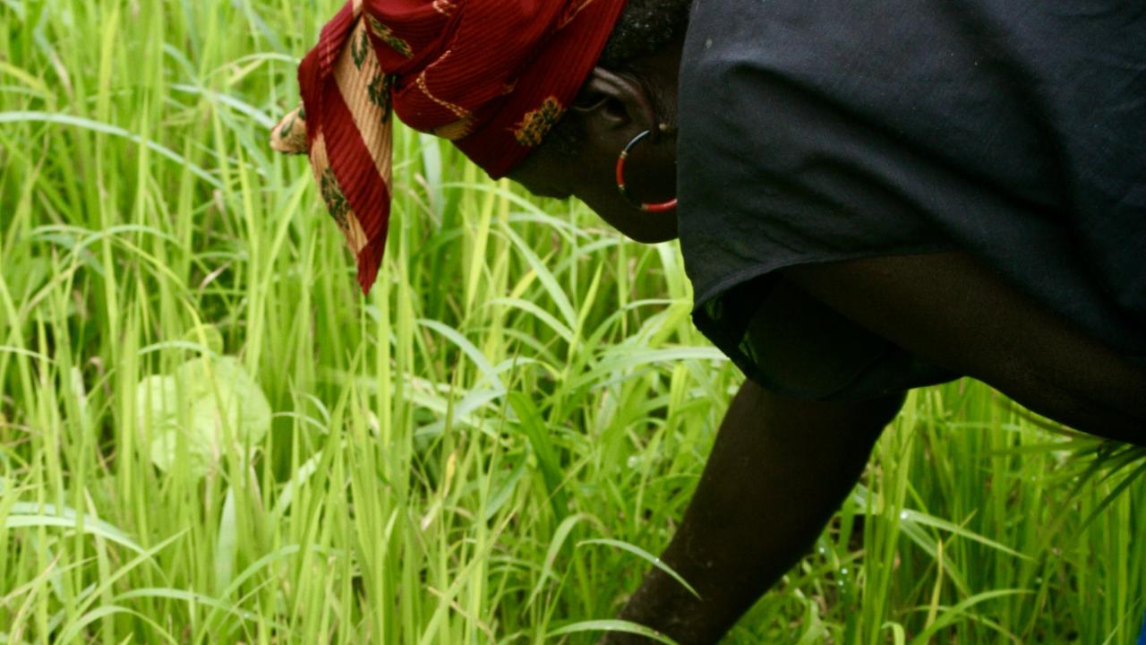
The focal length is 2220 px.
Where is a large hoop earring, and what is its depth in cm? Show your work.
Pixel: (625, 191)
Edge pixels: (625, 146), (652, 211)
Size in pixels = √((652 - 625)² + (211 - 146)²) = 70 px
Real size ≈ 5.0 cm
Depth = focal length × real size / size in pixels = 2220 × 5.0 / 70 = 158.6 cm
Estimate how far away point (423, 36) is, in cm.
148.9
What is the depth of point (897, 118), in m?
1.372
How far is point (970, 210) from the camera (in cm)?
138.6
